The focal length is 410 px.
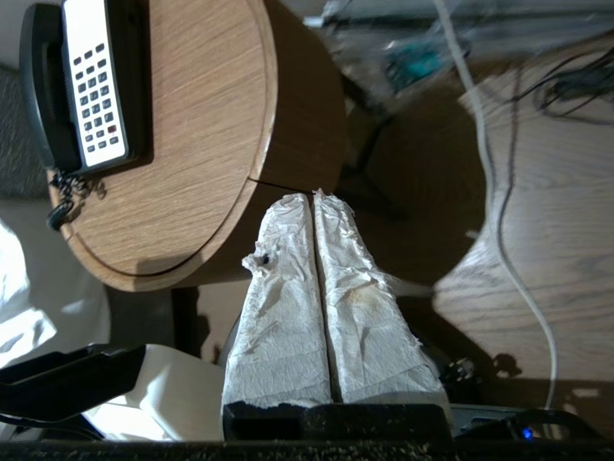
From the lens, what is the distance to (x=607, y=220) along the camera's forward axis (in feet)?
2.45

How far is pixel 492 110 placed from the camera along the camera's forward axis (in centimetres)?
84.4

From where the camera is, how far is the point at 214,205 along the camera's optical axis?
0.40 metres

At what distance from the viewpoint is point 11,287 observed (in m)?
0.73

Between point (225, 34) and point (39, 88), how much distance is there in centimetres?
24.3

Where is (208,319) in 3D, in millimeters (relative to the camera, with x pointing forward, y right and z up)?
(1211, -299, -268)

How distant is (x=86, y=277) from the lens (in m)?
0.88

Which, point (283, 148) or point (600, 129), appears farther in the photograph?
point (600, 129)

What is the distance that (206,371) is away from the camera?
42.9 centimetres

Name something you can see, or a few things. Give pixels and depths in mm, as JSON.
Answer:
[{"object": "floor", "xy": [585, 218], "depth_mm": 766}]

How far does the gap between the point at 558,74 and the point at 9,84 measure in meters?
1.05

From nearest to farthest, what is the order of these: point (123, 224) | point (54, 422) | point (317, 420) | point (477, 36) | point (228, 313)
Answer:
point (317, 420) → point (54, 422) → point (123, 224) → point (477, 36) → point (228, 313)

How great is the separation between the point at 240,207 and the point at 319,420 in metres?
0.33

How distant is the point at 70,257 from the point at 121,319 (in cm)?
20.2

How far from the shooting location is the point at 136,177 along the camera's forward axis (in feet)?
1.54

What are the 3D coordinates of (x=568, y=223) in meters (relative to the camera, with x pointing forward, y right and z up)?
(0.780, 0.471, 0.012)

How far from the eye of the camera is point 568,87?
2.539ft

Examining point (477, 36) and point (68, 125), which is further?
point (477, 36)
